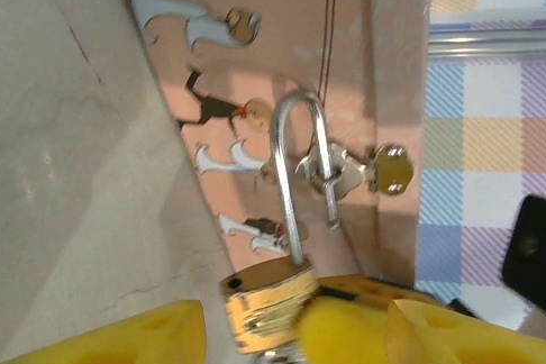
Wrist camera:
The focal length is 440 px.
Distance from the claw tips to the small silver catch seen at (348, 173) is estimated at 6.5 cm.
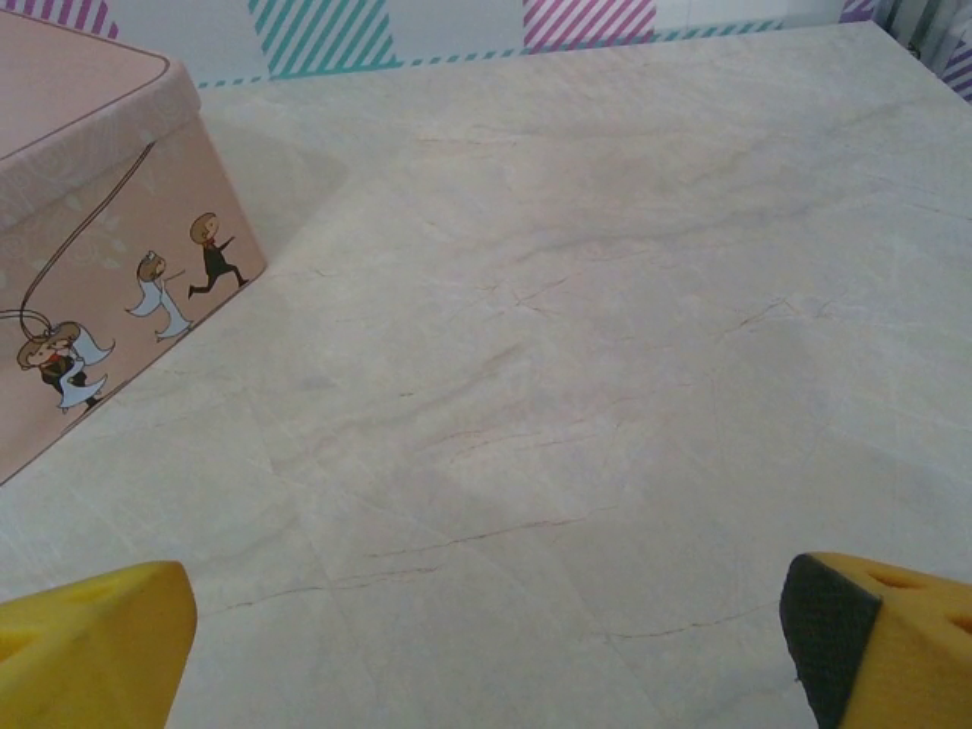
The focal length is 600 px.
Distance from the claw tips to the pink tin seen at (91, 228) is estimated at 17.7 cm.
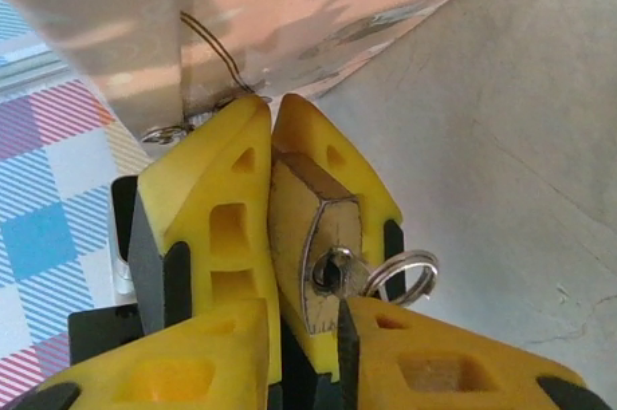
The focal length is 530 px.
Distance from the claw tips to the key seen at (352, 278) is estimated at 1.6 cm.
